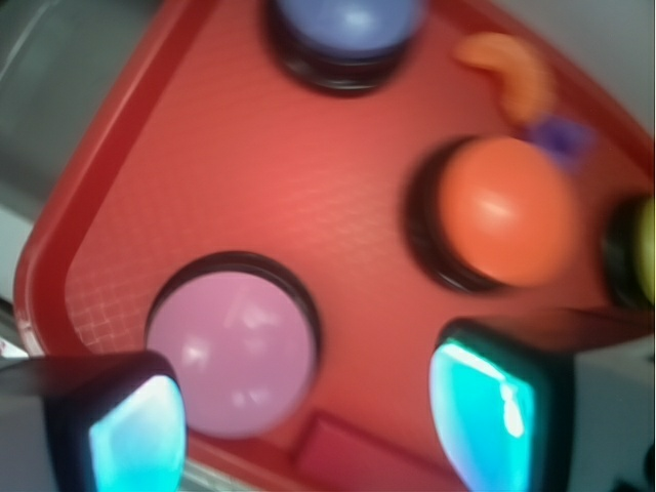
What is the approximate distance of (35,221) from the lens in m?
0.16

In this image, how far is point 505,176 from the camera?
0.16 m

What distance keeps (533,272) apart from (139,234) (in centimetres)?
19.8

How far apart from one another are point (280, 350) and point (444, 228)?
9.6 cm

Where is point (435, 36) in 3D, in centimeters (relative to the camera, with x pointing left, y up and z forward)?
(-7.4, 12.8, 19.4)

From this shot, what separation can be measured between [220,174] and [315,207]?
5.3 cm

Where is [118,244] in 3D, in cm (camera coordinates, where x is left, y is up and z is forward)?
(9.9, 0.3, 17.0)

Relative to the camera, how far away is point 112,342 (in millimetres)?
166

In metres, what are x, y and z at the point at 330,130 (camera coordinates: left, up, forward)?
(-0.010, 0.066, 0.185)

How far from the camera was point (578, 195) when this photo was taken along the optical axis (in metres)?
0.20

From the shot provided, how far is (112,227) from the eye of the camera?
0.558ft

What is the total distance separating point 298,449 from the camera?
0.550 ft

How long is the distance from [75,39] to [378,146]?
0.18 m

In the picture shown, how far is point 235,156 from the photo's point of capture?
17.9cm

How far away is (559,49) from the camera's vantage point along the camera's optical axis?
0.20 meters

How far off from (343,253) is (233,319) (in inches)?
2.79

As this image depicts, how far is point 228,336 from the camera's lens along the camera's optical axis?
0.14 m

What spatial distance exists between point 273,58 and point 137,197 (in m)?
0.10
